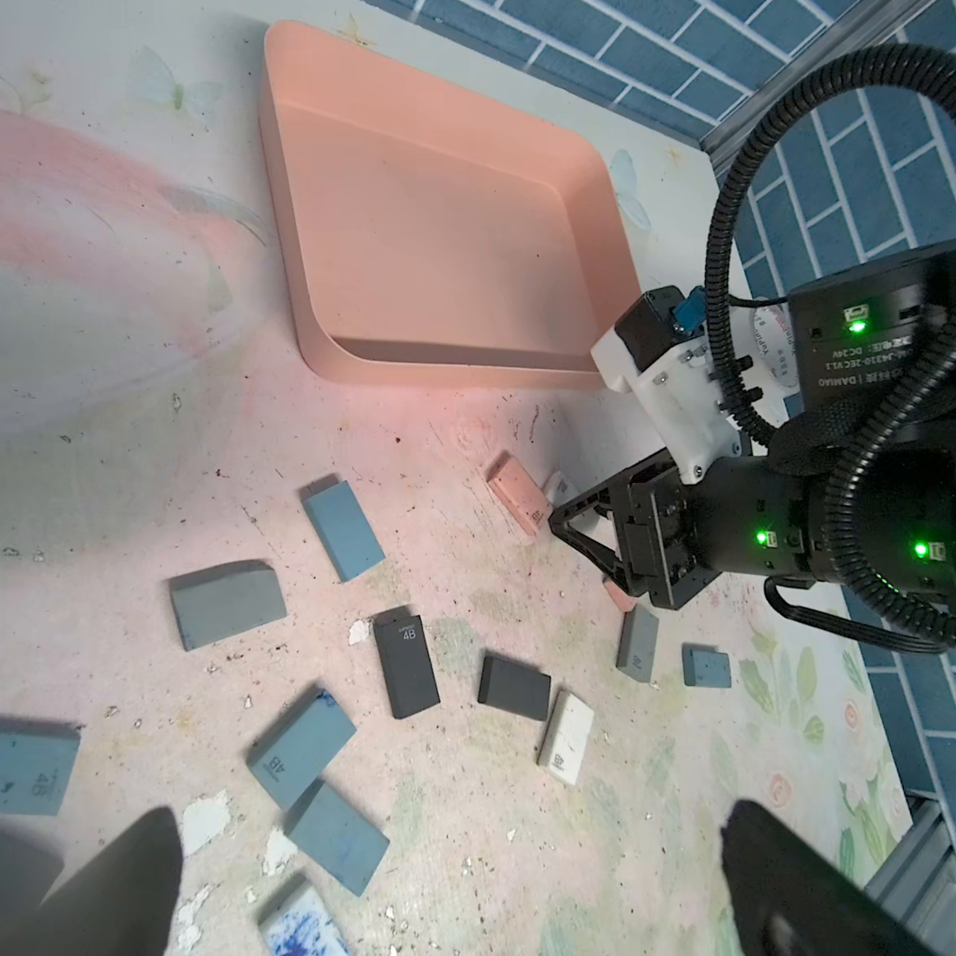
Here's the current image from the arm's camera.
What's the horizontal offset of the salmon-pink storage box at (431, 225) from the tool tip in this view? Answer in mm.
left 14 millimetres

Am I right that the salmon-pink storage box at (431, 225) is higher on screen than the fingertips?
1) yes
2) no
1)

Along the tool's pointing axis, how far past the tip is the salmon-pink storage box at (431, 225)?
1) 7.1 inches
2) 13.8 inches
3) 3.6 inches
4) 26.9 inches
2)

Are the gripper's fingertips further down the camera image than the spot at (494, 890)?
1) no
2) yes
1)

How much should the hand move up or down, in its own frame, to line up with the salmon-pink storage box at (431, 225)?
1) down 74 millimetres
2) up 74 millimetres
2)

